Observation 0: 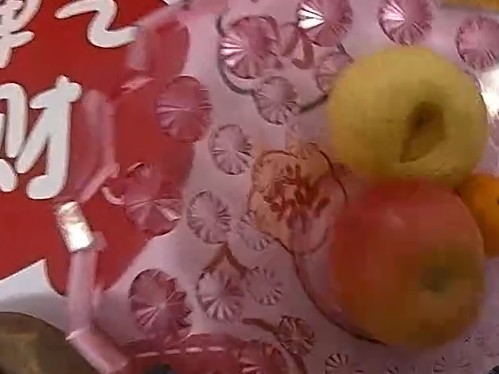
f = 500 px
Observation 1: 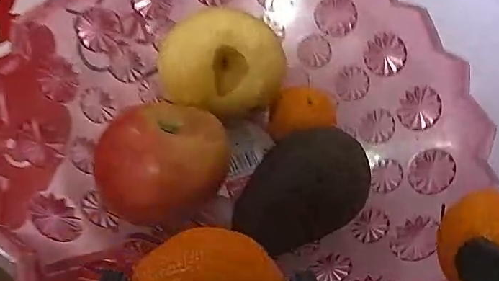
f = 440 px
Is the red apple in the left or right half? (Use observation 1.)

left

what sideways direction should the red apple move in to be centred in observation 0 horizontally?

left

